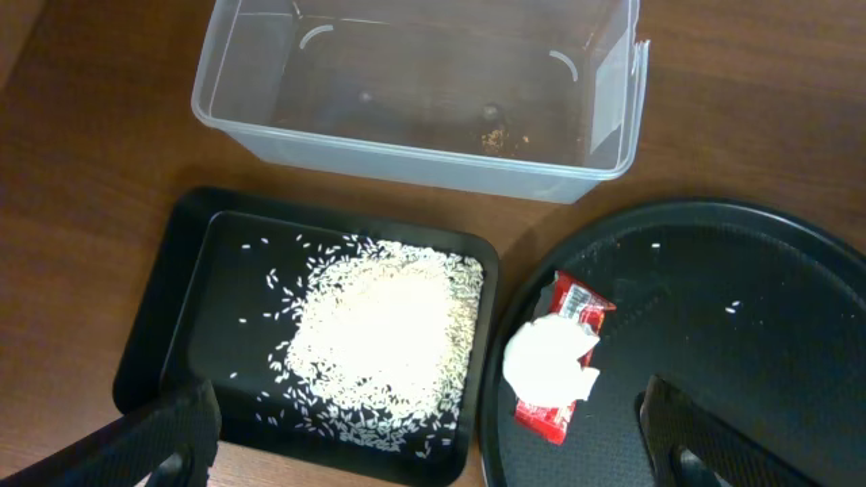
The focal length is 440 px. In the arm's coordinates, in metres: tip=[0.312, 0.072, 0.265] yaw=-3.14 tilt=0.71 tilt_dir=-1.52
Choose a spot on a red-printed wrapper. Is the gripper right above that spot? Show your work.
Red-printed wrapper: pixel (578, 305)
Going straight down, the gripper lands at: (446, 369)
Offset right in the picture ≈ 0.105 m
Offset up in the picture ≈ 0.051 m
Picture right, in the arm's axes = (cos(yaw), sin(yaw)) = (cos(-3.14), sin(-3.14)) = (-1.000, -0.002)
Picture up, in the arm's axes = (-sin(yaw), cos(yaw)) = (0.002, -1.000)
Move = offset right × picture right + offset up × picture up = 0.105 × (-1.000, -0.002) + 0.051 × (0.002, -1.000) = (-0.105, -0.051) m
New position = tip + move = (0.312, 0.072) + (-0.105, -0.051) = (0.207, 0.021) m
Length of the move = √((-0.105)² + (-0.051)²) = 0.117 m
Lined up (within 0.02 m)? 0.117 ≥ 0.02, so no
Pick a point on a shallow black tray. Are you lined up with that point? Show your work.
Shallow black tray: pixel (191, 340)
Going straight down, the gripper lands at: (446, 369)
Offset right in the picture ≈ -0.217 m
Offset up in the picture ≈ 0.020 m
Picture right, in the arm's axes = (cos(yaw), sin(yaw)) = (cos(-3.14), sin(-3.14)) = (-1.000, -0.002)
Picture up, in the arm's axes = (-sin(yaw), cos(yaw)) = (0.002, -1.000)
Move = offset right × picture right + offset up × picture up = -0.217 × (-1.000, -0.002) + 0.020 × (0.002, -1.000) = (0.217, -0.020) m
New position = tip + move = (0.312, 0.072) + (0.217, -0.020) = (0.529, 0.052) m
Length of the move = √(0.217² + (-0.020)²) = 0.218 m
Lined up (within 0.02 m)? 0.218 ≥ 0.02, so no
